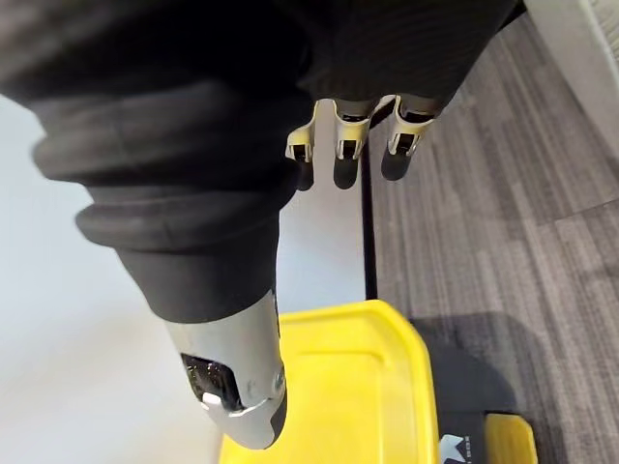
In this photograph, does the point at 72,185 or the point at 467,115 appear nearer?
the point at 72,185

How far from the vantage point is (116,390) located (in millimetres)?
388

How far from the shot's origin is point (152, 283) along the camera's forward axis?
2.22 inches

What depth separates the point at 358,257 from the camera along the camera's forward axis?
85.8 centimetres

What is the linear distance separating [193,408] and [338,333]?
27.3 centimetres

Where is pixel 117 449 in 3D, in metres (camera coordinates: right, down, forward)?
(-0.234, 0.266, 0.365)

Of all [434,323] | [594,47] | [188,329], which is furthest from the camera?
[434,323]

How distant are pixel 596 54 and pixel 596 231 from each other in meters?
0.415

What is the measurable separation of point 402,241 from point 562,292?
36.7 cm

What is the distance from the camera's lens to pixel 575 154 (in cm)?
56.1

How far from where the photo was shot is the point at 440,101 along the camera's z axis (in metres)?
0.095

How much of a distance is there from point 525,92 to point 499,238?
369 mm

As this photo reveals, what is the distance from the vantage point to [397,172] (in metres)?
0.172

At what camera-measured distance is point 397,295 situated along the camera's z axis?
30.37 inches

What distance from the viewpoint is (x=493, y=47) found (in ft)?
2.606

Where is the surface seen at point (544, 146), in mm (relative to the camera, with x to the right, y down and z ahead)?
(518, -204, 615)

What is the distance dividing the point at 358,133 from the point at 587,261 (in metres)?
0.590

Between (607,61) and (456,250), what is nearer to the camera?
(607,61)

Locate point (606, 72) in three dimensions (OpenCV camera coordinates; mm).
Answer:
(252, -140, 230)

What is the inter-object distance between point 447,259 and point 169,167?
75.5 centimetres

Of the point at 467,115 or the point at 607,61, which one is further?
the point at 467,115

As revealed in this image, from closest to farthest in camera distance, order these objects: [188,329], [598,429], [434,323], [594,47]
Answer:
[188,329], [594,47], [598,429], [434,323]

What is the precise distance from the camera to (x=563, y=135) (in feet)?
1.941
